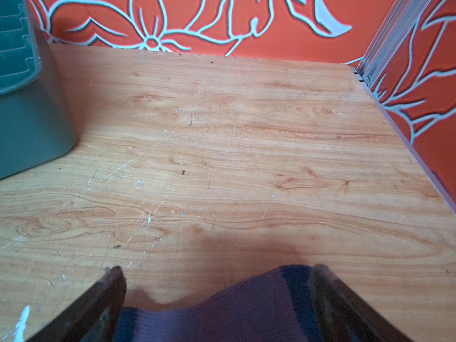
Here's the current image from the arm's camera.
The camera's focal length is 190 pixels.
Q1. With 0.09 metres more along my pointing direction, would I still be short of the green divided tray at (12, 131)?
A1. yes

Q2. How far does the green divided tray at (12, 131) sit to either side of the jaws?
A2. 18.4 centimetres left to line up with the green divided tray at (12, 131).

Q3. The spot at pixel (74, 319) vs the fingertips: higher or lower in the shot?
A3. The spot at pixel (74, 319) is lower in the shot.

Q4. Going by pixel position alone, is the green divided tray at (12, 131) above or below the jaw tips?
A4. In the image, the green divided tray at (12, 131) is above the jaw tips.

